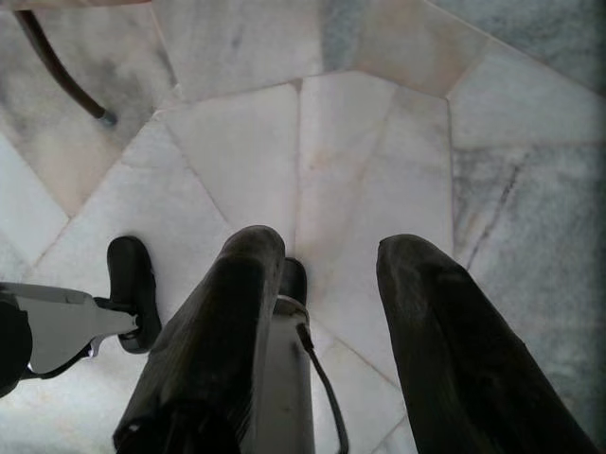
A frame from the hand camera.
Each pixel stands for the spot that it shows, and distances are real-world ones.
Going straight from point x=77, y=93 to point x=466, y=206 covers 64.2 cm.
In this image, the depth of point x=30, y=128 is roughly 64.8 cm.
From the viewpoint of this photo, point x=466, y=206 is 63.5 cm away.
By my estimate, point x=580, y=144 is 61.1 cm from the camera.
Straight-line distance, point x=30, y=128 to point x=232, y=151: 34.8 cm.
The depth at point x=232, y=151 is 63.7 cm.
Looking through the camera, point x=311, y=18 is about 61.6 cm away.
